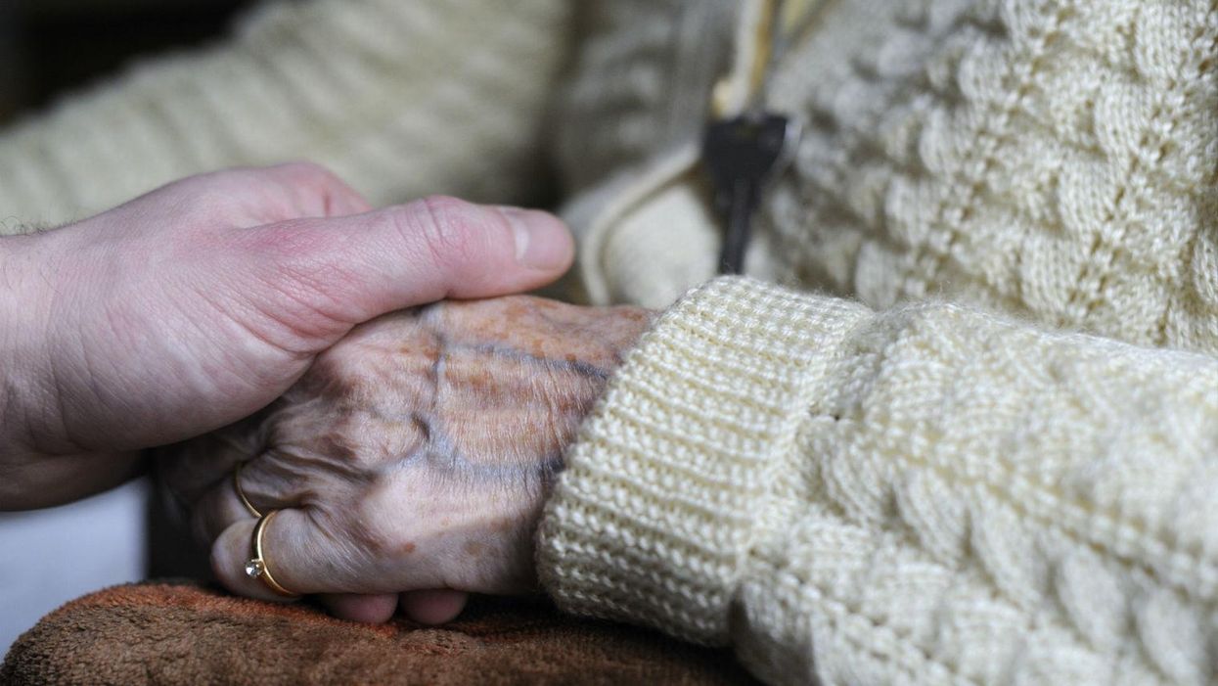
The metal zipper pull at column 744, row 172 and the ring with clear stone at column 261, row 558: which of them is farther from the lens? metal zipper pull
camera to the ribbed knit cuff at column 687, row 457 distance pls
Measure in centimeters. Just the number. 29.4
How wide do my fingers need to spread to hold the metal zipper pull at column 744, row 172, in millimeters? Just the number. 20
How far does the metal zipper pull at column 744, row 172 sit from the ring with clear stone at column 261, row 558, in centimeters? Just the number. 17.7
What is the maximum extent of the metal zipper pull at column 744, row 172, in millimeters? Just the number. 49
